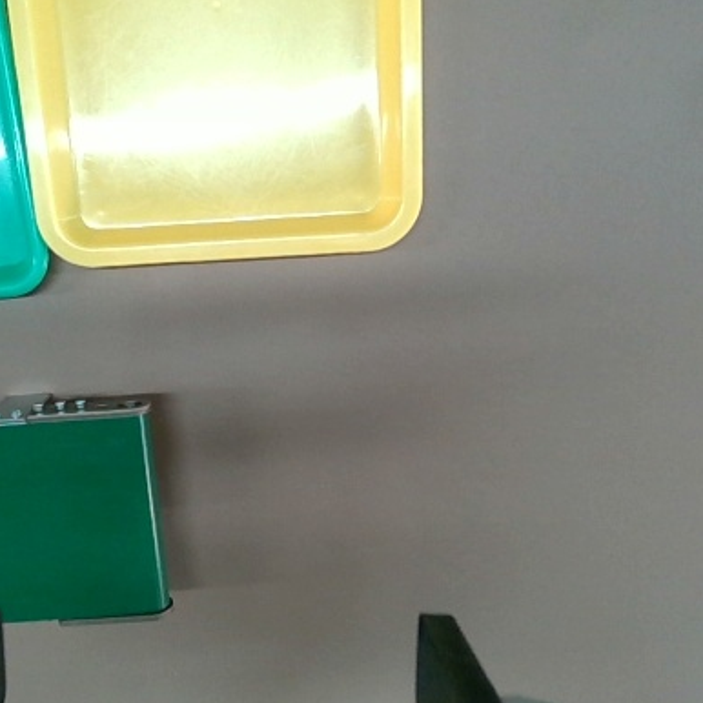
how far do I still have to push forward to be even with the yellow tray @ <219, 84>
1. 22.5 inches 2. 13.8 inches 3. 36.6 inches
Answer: 2
